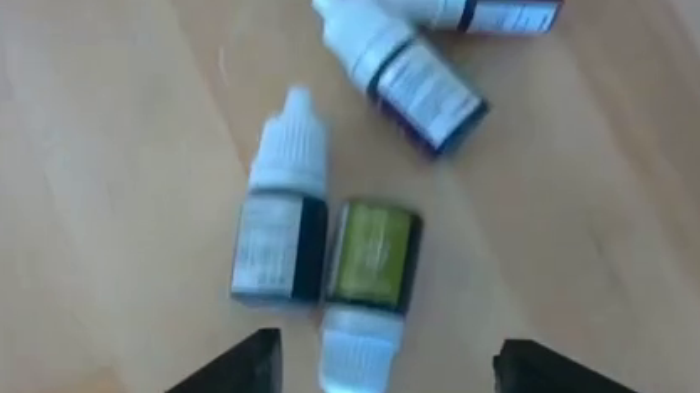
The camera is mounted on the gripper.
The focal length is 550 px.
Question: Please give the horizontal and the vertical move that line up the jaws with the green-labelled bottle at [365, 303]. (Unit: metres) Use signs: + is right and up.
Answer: [-0.006, +0.008]

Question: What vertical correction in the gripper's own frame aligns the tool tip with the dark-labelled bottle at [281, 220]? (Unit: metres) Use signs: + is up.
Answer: +0.025

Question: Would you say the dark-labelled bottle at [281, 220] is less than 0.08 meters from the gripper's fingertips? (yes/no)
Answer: yes

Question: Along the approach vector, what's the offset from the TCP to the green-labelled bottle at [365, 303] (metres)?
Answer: 0.008

